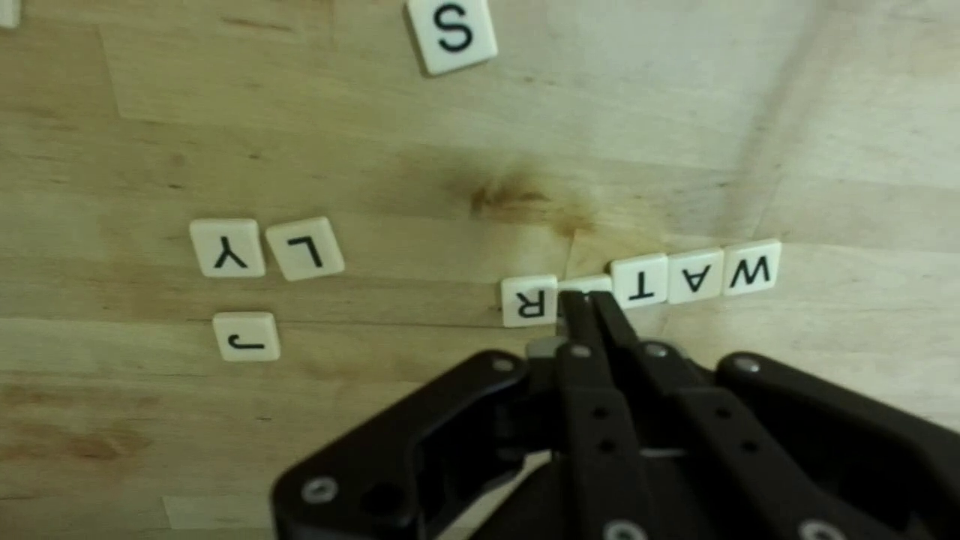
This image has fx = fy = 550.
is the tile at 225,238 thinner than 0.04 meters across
yes
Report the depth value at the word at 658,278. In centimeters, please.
about 18.5 centimeters
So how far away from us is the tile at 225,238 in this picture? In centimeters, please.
about 16.4 centimeters
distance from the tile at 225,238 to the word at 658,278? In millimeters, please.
about 138 millimeters
